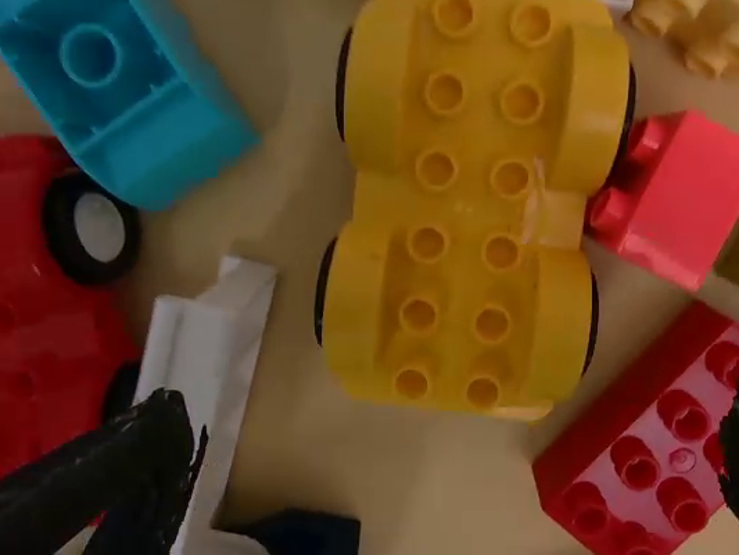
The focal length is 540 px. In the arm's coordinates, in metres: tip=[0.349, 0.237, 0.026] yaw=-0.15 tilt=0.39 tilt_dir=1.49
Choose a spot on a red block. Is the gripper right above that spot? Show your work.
Red block: at (666, 211)
Spot straight below the gripper: (457, 367)
Error right in the image ≈ 0.044 m
Error up in the image ≈ 0.036 m
Image right, in the arm's axes = (cos(yaw), sin(yaw)) = (cos(-0.15), sin(-0.15)) = (0.989, -0.149)
Image up, in the arm's axes = (-sin(yaw), cos(yaw)) = (0.149, 0.989)
Move = error right × image right + error up × image up = 0.044 × (0.989, -0.149) + 0.036 × (0.149, 0.989) = (0.049, 0.029) m
Target = tip + move = (0.349, 0.237) + (0.049, 0.029) = (0.398, 0.266) m
Distance to move = √(0.049² + 0.029²) = 0.057 m
Lined up (within 0.02 m)? 0.057 ≥ 0.02, so no
